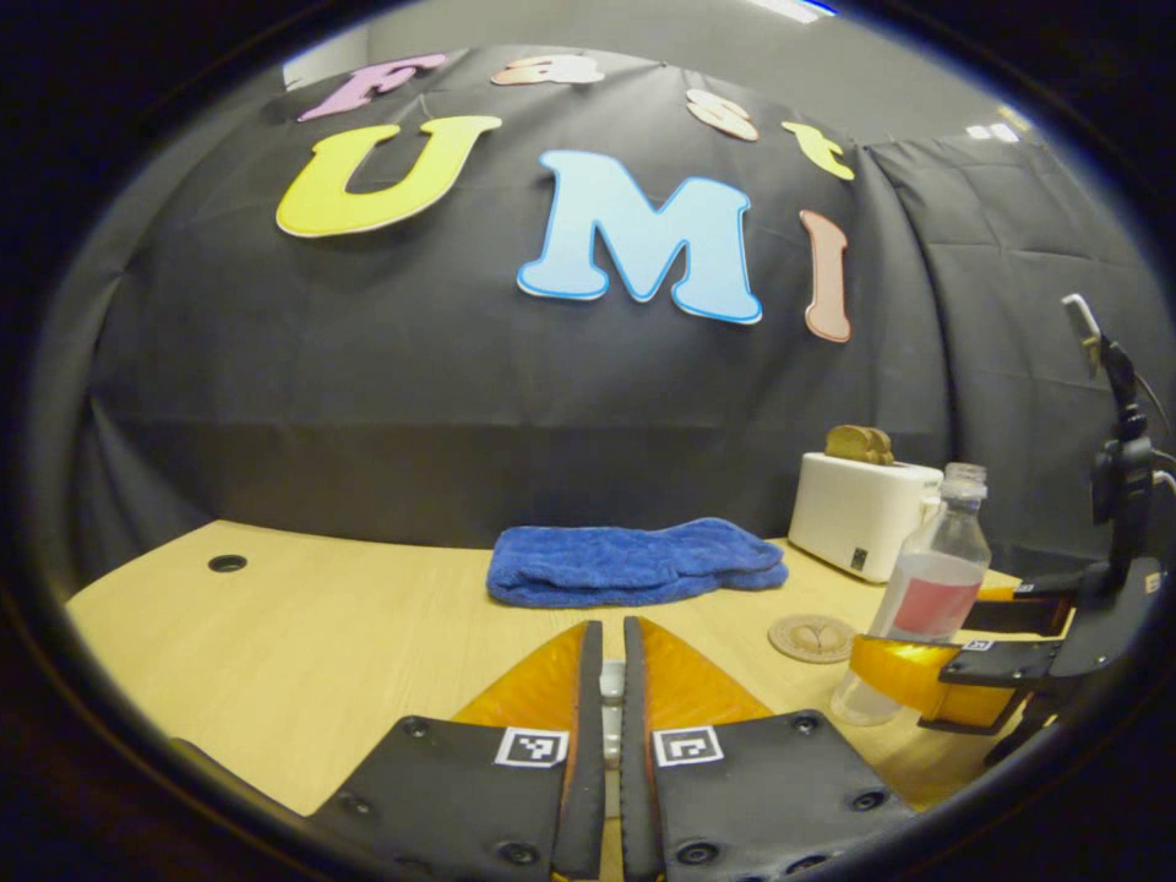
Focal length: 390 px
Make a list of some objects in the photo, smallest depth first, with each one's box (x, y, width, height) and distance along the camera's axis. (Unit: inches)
- round wooden coaster: [768, 615, 88, 49], 11.4 in
- blue towel: [486, 518, 302, 90], 14.9 in
- white toaster: [788, 452, 155, 130], 17.7 in
- blue letter M: [517, 151, 245, 174], 18.7 in

